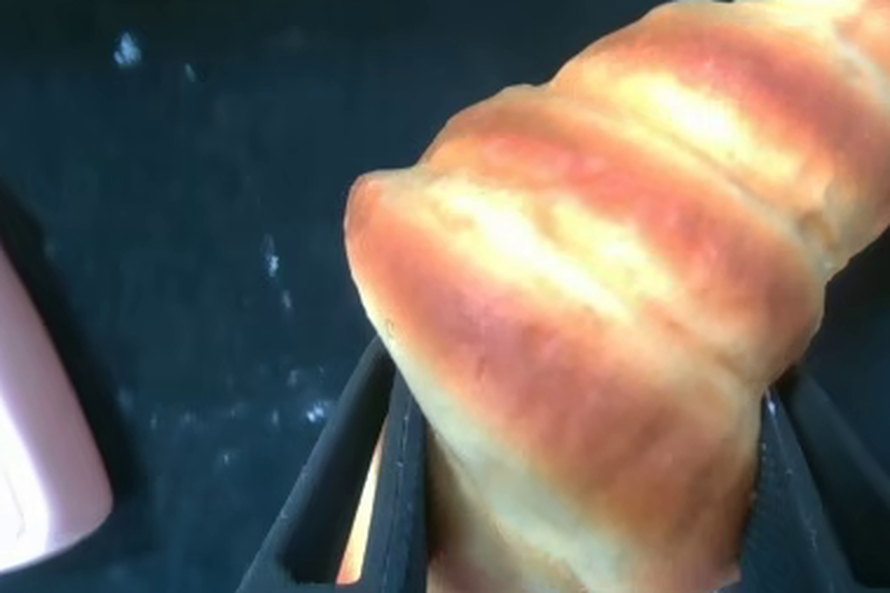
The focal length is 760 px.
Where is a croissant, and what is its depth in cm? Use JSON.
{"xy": [624, 221], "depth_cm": 9.1}
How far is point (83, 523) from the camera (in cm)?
17.9
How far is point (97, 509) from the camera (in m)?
0.183
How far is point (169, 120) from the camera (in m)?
0.169
